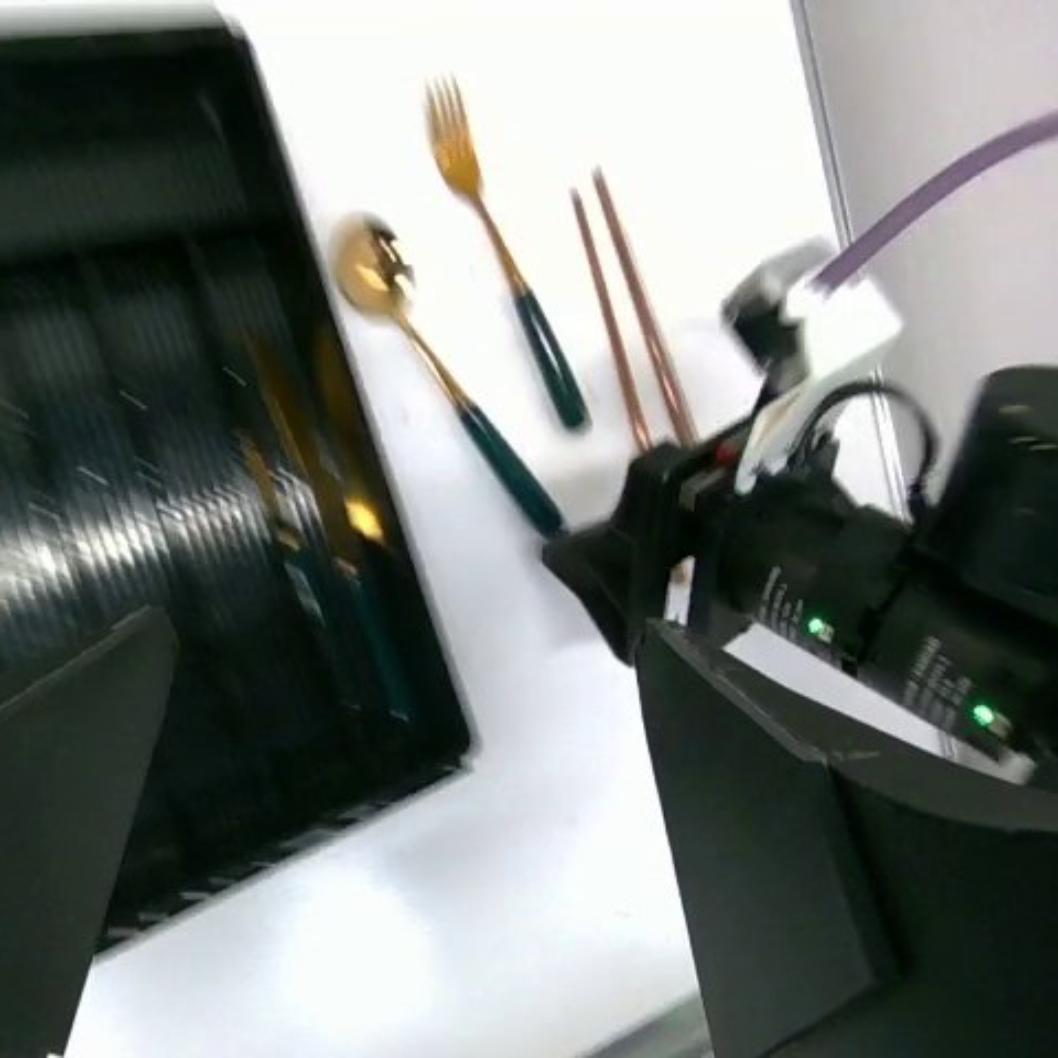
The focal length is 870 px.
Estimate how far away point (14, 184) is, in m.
0.357
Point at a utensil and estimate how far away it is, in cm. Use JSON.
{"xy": [285, 402], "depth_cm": 39.1}
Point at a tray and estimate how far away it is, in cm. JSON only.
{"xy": [16, 254], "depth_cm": 31.9}
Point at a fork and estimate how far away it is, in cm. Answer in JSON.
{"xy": [450, 142], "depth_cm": 45.7}
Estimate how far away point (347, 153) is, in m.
0.432
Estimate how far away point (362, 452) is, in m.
0.382
